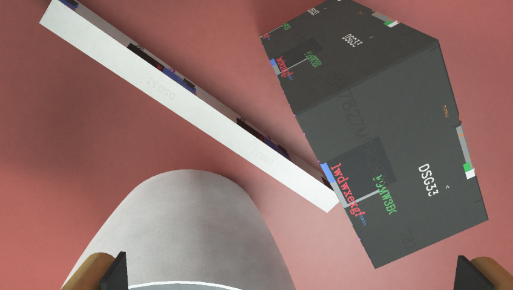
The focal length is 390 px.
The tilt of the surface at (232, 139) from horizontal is 0°.
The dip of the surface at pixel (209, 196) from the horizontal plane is 79°.
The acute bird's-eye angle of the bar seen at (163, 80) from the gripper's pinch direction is 39°.
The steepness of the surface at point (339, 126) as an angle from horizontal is 0°.
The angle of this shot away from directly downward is 29°.
